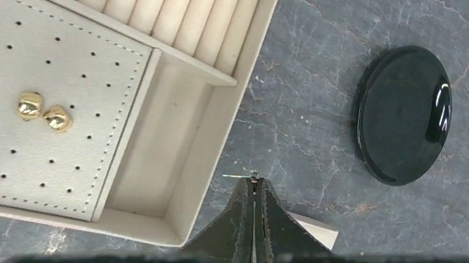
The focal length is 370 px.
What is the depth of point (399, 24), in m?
0.39
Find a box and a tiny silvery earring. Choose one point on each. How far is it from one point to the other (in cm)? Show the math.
Box: at (153, 152), depth ≈ 23.4 cm
Tiny silvery earring: at (60, 120), depth ≈ 17.6 cm
Difference in the image plane ≈ 3.4 cm
Depth difference = 23.4 − 17.6 = 5.8 cm
Straight-line distance = √(difference in the image plane² + depth difference²) = √(3.4² + 5.8²) = 6.7 cm
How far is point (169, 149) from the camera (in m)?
0.24
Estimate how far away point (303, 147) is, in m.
0.35
